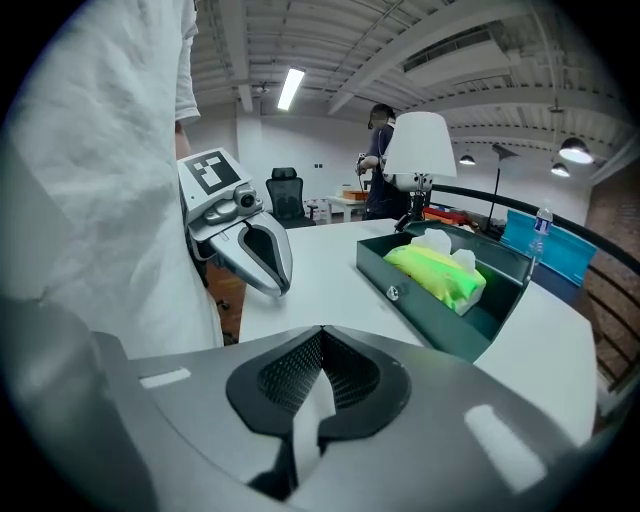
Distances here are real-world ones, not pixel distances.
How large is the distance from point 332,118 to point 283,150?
1.680 meters

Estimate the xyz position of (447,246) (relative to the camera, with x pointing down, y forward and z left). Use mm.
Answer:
(-9, 177, -180)

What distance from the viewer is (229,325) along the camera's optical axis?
3.443ft

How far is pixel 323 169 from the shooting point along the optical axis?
3.824 metres

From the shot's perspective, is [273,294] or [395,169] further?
[395,169]

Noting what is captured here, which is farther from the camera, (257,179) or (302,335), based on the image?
(257,179)

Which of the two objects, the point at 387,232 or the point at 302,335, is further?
the point at 387,232

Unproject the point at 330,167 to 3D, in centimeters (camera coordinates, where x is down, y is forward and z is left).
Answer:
(-236.9, 384.2, -28.0)

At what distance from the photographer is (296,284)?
0.846 feet

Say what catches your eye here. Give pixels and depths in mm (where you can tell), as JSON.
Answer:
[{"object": "tissue pack", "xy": [441, 270], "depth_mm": 153}, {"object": "person", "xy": [376, 161]}]

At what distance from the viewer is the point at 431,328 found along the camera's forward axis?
0.450 ft

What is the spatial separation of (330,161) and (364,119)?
1.791 meters

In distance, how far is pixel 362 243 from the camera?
278 millimetres

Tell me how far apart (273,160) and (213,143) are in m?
1.643

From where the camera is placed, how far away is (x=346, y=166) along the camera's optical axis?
3.911 meters

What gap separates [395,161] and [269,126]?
430.5cm

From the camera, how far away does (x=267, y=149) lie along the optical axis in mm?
3279

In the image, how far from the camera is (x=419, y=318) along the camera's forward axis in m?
0.155
